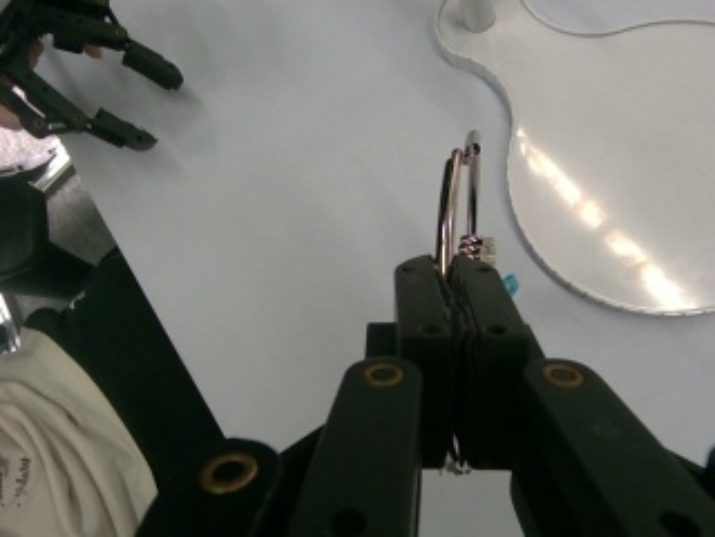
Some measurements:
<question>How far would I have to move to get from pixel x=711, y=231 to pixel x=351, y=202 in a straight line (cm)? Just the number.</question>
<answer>21.5</answer>
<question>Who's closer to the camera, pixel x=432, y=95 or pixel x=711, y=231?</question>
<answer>pixel x=711, y=231</answer>
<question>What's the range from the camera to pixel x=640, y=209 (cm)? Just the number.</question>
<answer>25.7</answer>
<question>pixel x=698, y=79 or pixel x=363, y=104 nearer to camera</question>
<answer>pixel x=698, y=79</answer>
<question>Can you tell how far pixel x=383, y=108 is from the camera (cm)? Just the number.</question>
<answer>33.4</answer>
